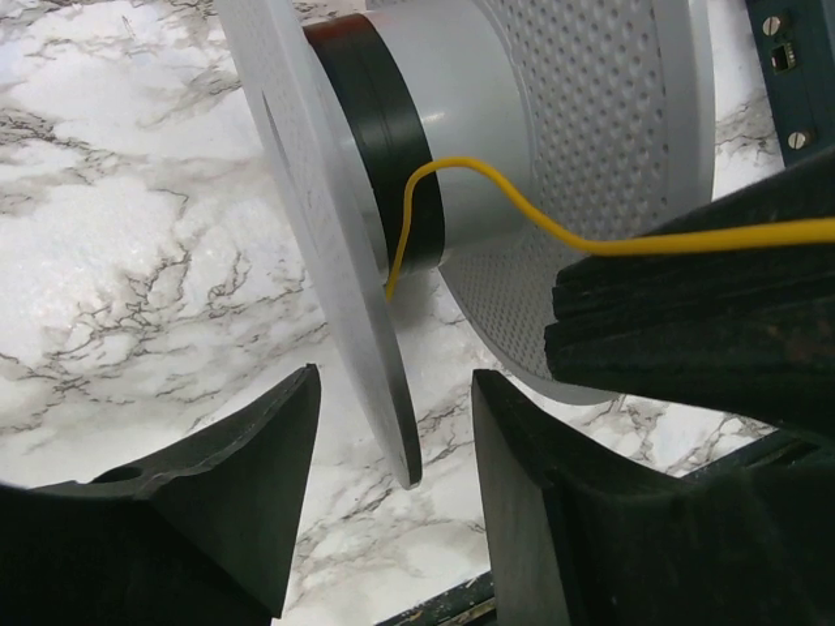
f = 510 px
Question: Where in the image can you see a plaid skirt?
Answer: no plaid skirt in view

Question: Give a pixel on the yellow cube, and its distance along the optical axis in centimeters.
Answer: not in the image

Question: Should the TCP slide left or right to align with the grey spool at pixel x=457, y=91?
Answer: right

